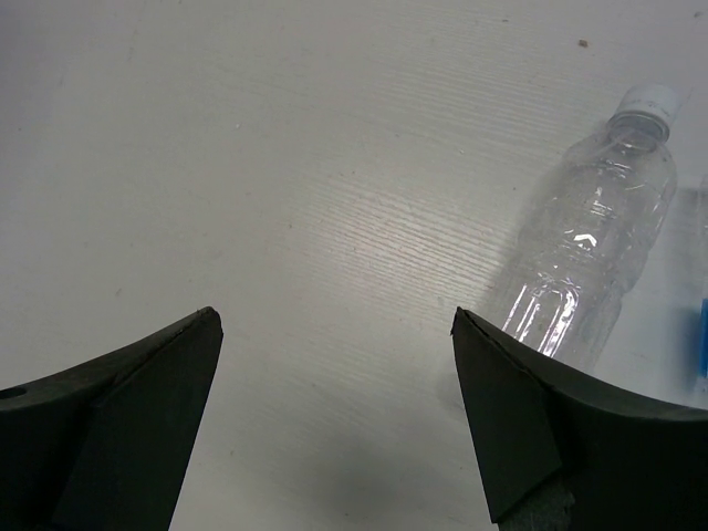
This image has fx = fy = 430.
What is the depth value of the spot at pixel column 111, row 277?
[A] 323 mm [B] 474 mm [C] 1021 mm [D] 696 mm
A
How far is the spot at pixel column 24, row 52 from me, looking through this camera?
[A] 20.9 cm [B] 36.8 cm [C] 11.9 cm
B
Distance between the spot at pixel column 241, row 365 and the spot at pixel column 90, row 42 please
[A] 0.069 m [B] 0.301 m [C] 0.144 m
B
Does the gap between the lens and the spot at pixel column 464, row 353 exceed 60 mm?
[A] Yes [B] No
A
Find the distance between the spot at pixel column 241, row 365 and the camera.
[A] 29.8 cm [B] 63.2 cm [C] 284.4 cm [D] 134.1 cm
A
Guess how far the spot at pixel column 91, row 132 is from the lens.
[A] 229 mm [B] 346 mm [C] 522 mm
B
